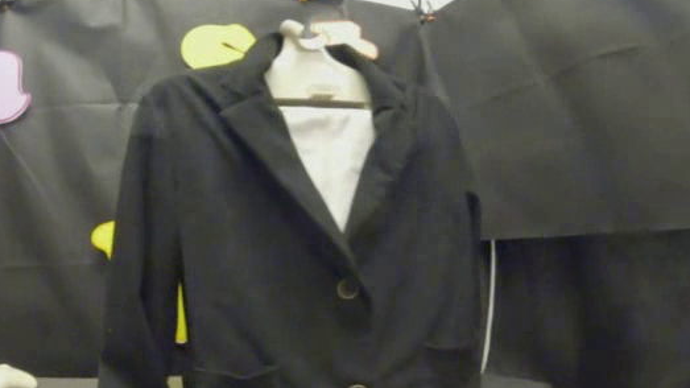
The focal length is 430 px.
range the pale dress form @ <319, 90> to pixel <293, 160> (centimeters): 14.4
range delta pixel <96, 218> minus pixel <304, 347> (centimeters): 32.0
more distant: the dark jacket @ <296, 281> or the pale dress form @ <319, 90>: pale dress form
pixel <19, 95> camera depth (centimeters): 66.2
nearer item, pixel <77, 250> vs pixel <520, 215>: pixel <77, 250>
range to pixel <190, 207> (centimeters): 39.6
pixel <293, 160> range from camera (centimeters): 43.3
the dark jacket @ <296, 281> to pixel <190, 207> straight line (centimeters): 13.5
